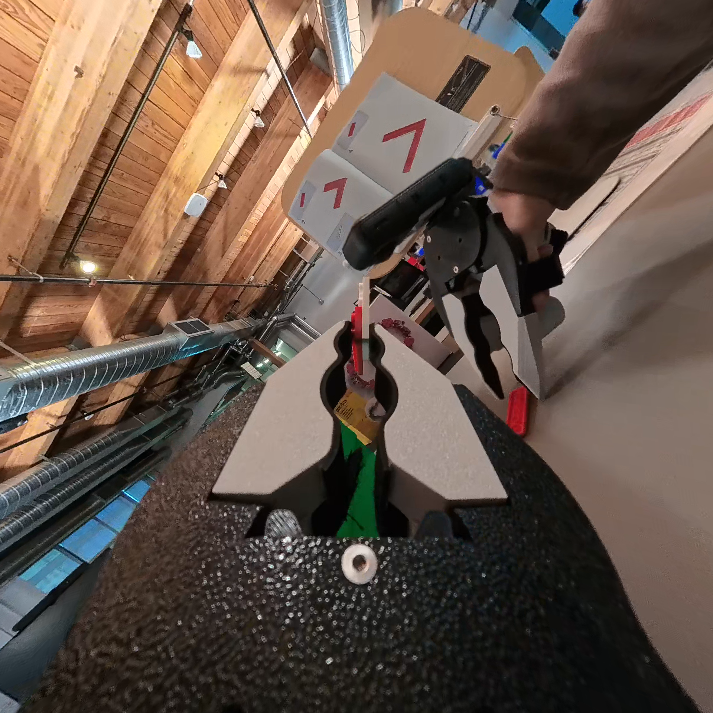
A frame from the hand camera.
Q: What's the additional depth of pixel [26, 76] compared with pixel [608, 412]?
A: ~5.5 ft
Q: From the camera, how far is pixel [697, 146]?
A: ~0.9 ft
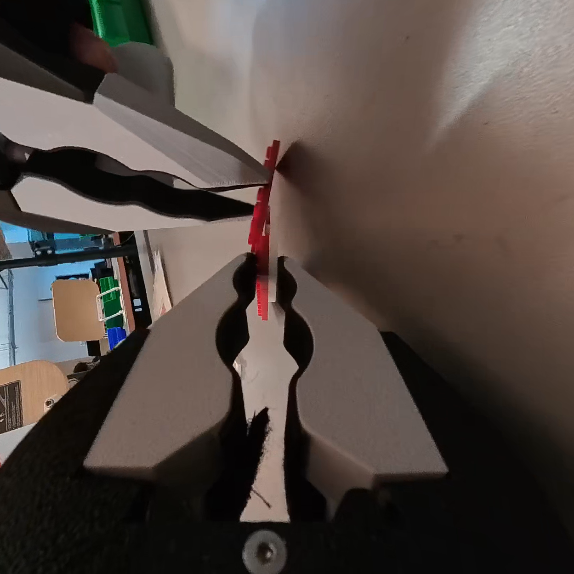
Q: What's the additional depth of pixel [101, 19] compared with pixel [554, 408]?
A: ~0.9 ft
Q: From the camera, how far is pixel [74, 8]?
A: ~0.4 ft
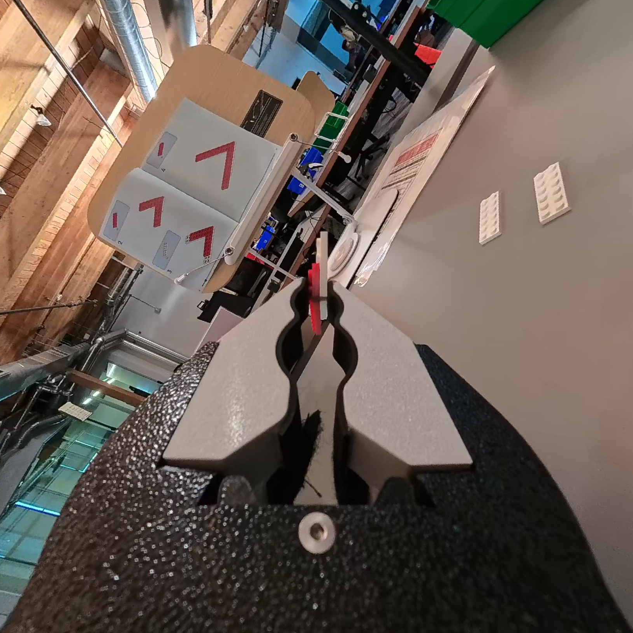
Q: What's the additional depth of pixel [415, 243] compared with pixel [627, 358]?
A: ~0.7 ft
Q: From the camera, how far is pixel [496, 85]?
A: ~1.2 ft
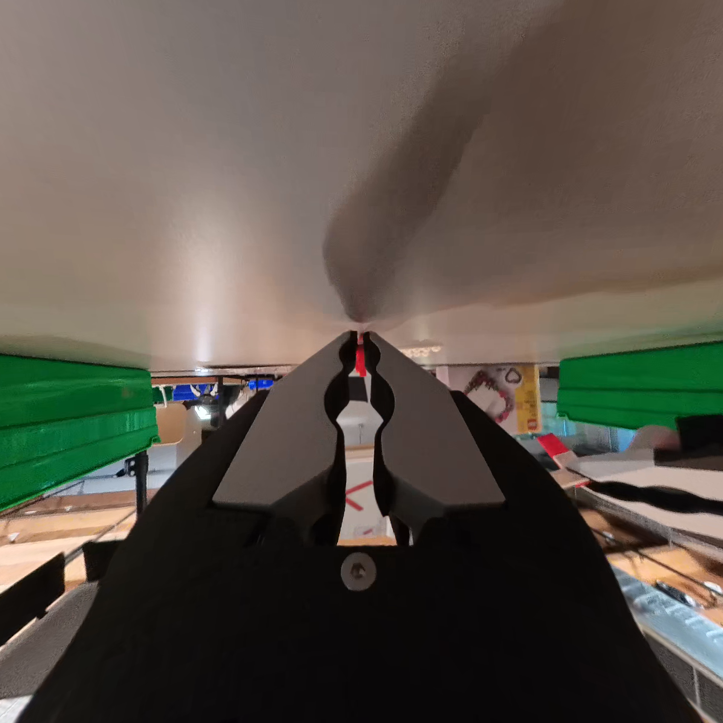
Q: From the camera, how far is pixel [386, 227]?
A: ~0.2 ft
